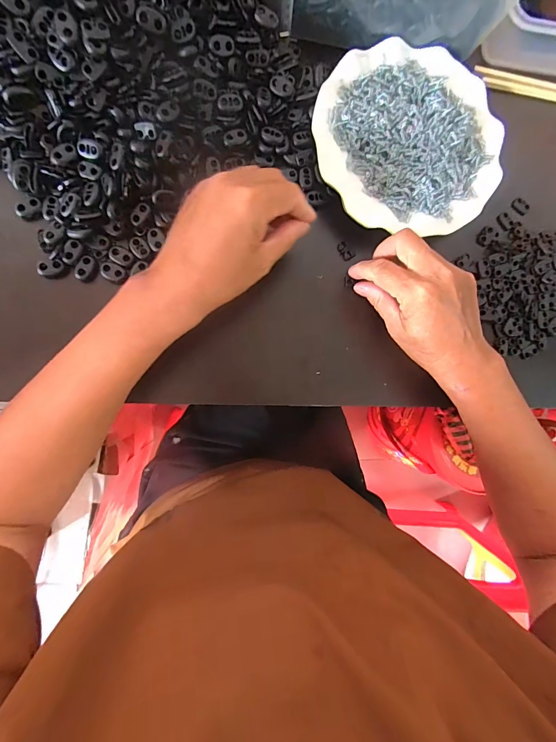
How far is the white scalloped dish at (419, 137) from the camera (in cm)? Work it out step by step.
Opposite edges: (391, 37), (391, 235)
Real span ≈ 18.7 cm
Apparent span = 235 - 37 = 198 px
Focal length ≈ 360 px
Distance from the camera = focal length × real span / apparent span = 360 × 18.7 / 198 = 34.0 cm
